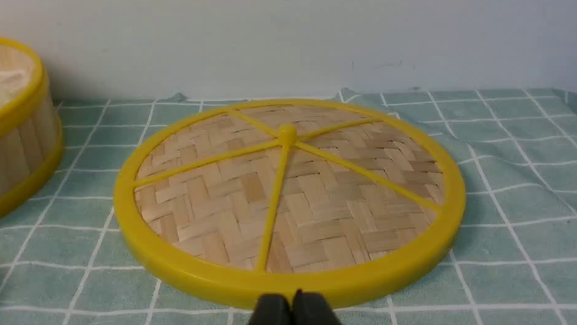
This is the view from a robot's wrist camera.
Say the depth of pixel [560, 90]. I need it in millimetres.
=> 603 millimetres
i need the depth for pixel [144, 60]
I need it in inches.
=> 22.8 inches
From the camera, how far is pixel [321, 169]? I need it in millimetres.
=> 414 millimetres
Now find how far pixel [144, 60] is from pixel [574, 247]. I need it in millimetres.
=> 426 millimetres
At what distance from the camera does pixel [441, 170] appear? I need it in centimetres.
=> 41.6 centimetres
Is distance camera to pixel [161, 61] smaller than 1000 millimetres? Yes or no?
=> yes
